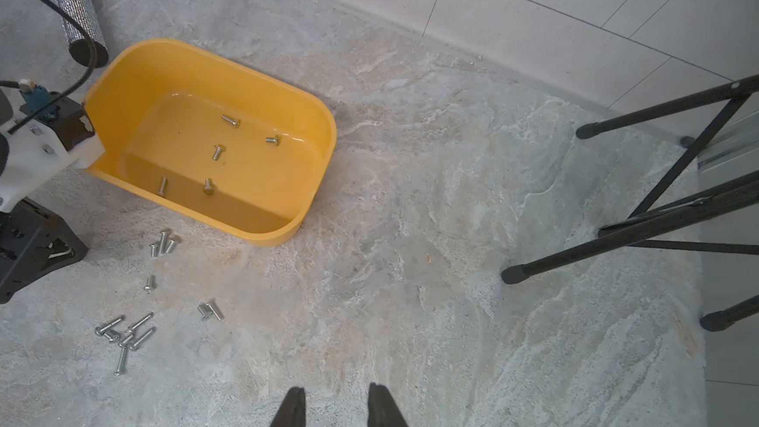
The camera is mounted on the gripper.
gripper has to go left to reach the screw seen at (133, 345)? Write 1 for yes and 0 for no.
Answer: 1
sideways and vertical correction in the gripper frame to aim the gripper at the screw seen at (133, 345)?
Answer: 20.1cm to the left; 13.3cm down
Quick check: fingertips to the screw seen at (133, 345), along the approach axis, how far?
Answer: 14.6cm
